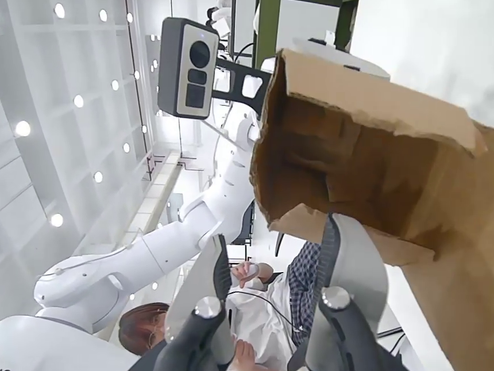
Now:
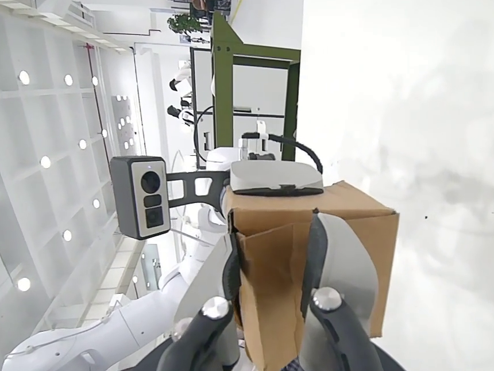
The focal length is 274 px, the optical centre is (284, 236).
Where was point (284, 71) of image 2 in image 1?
[335, 10]
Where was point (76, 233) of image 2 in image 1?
[107, 175]
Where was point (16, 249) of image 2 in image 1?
[50, 185]
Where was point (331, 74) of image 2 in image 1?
[397, 3]
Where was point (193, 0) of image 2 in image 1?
out of view
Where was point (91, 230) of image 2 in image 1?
[120, 174]
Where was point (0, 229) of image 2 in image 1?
[35, 164]
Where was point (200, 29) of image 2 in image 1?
out of view
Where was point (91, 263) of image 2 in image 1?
[119, 206]
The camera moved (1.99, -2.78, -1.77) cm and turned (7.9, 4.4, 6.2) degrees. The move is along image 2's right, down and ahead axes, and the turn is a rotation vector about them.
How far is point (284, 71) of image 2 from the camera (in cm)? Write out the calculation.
Same point in image 1: (335, 10)
Lens distortion: too large to triangulate
Depth by eye ~ 92.2 cm
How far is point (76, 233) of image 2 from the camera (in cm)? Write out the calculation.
Same point in image 1: (107, 175)
Lens distortion: too large to triangulate
Depth by eye ~ 506.8 cm
